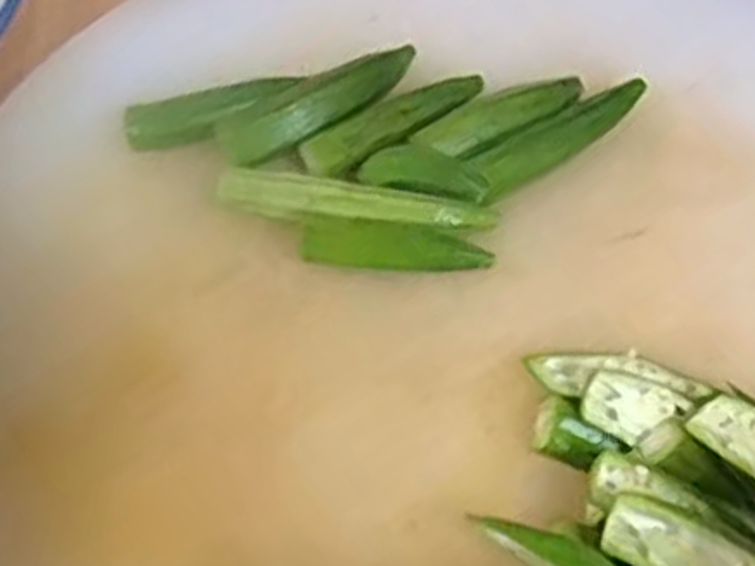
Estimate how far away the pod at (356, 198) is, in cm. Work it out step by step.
Endpoints: (216, 187), (496, 222)
Actual span ~ 10.2 cm
Apparent span = sqrt((496 - 216)**2 + (222 - 187)**2) = 282 px
Focal length ~ 1060 px
Depth = focal length * actual span / apparent span = 1060 * 10.2 / 282 = 38.3 cm
